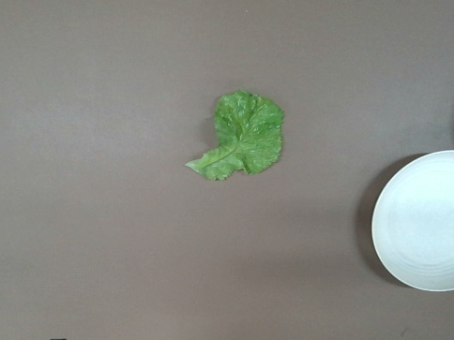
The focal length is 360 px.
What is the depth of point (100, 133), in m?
0.59
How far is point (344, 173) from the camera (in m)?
0.59
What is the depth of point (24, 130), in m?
0.60
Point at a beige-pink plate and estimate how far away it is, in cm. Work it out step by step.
Pixel: (438, 220)
Opposite edges: (432, 153), (432, 290)
Size in the image = 290 - 153 = 137 px
True size ~ 22.1 cm
Depth = focal length * true size / size in the image = 360 * 22.1 / 137 = 58.1 cm
